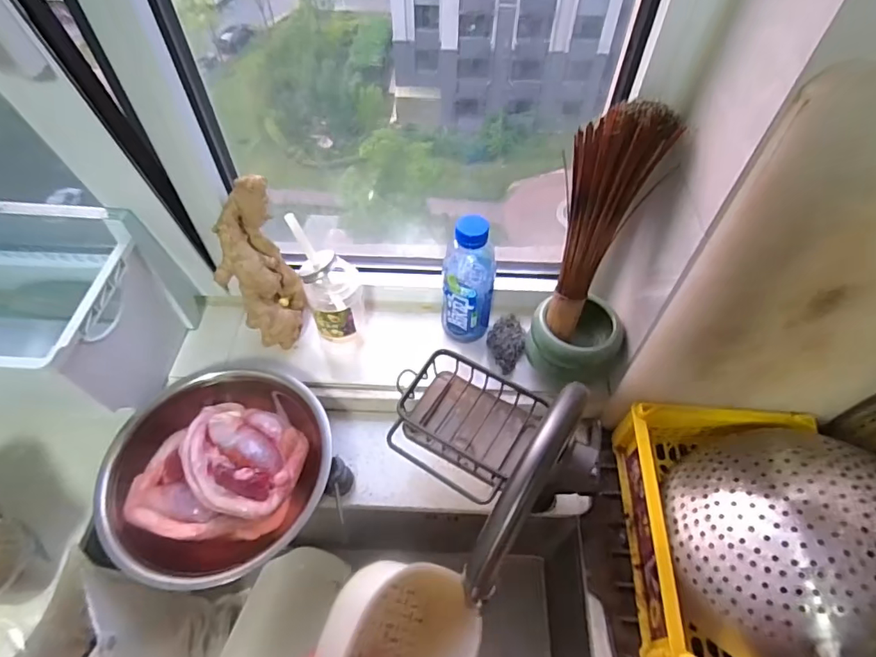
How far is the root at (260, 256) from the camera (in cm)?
67.7
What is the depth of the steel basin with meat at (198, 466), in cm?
61.6
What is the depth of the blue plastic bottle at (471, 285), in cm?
67.0
